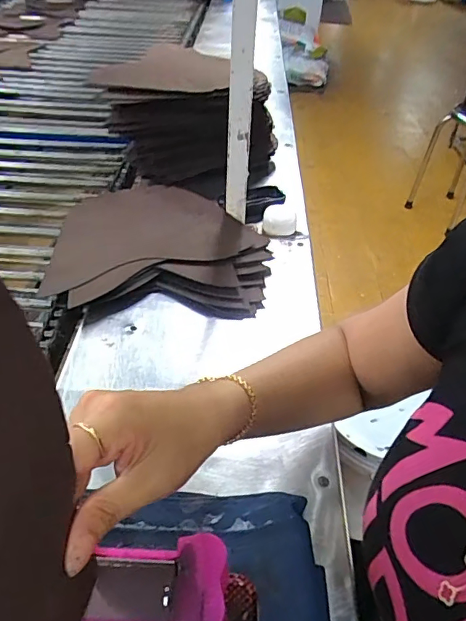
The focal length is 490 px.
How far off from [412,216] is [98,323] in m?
1.93

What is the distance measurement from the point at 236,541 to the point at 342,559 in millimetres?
90

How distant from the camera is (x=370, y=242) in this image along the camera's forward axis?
6.784 feet

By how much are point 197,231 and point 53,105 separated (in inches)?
28.26

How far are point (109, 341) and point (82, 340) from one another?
0.102ft

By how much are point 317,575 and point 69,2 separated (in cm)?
223.0

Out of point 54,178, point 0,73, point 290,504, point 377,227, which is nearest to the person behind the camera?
point 290,504

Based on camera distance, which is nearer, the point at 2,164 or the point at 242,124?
the point at 242,124

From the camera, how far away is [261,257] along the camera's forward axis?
70.1 centimetres

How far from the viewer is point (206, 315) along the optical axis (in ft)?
2.08

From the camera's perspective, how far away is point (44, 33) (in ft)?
5.30

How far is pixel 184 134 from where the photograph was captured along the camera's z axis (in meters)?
0.85

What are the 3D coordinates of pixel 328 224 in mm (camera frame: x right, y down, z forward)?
(398, -357, 2053)

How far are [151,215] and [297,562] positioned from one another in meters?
0.53

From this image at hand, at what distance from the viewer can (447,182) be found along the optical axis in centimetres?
228.1

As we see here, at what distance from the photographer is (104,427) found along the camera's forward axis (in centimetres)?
23.1

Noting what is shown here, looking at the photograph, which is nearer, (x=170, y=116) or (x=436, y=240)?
(x=170, y=116)

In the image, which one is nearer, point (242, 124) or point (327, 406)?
point (327, 406)

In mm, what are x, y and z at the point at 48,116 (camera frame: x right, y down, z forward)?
(-431, -453, 1155)

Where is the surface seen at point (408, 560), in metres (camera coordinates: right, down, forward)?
(0.087, 0.124, 0.245)

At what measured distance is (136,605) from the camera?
0.26m

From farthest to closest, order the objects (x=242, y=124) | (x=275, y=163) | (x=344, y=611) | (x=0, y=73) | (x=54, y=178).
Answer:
(x=0, y=73)
(x=275, y=163)
(x=54, y=178)
(x=242, y=124)
(x=344, y=611)

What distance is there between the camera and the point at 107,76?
2.762 ft
